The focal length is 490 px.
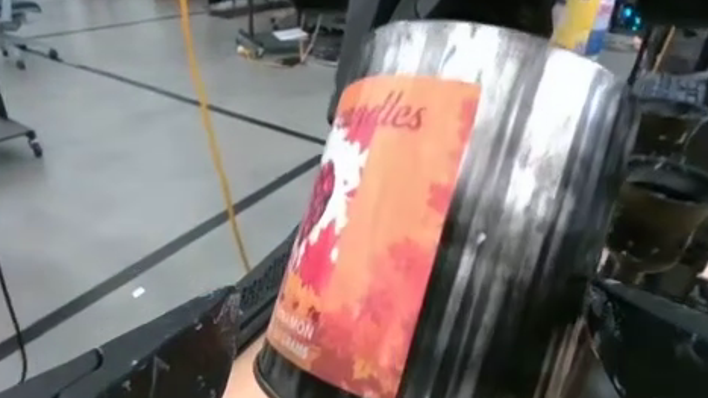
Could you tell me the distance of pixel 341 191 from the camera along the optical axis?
10.4 cm

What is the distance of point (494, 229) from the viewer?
3.56 inches

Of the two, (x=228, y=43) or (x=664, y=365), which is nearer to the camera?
(x=664, y=365)

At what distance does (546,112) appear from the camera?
0.093 metres

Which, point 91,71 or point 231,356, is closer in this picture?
point 231,356

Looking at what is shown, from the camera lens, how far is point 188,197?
229.0 cm

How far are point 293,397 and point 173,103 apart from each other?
342.9 centimetres

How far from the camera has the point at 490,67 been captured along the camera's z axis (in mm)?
95

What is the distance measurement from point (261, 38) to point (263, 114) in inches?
57.63

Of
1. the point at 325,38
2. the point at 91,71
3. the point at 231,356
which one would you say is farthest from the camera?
the point at 325,38

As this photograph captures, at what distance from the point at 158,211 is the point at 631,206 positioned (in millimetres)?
2239

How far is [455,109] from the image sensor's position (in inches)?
3.73

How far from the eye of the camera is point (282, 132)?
2.983 m

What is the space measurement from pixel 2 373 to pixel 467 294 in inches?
68.48

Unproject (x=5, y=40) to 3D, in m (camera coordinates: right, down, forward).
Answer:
(-2.585, -1.179, 3.692)

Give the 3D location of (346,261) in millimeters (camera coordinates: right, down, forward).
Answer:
(-1, 12, 98)

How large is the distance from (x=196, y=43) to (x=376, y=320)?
4.850 m

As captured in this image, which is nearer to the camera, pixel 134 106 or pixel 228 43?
pixel 134 106

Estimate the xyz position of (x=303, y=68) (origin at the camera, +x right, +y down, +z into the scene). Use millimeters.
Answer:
(-409, -1070, 4085)

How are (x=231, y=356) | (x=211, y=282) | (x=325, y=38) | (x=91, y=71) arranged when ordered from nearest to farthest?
1. (x=231, y=356)
2. (x=211, y=282)
3. (x=91, y=71)
4. (x=325, y=38)

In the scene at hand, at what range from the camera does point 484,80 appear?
0.094m

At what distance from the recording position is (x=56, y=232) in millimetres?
2002

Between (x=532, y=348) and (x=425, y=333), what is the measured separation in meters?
0.021
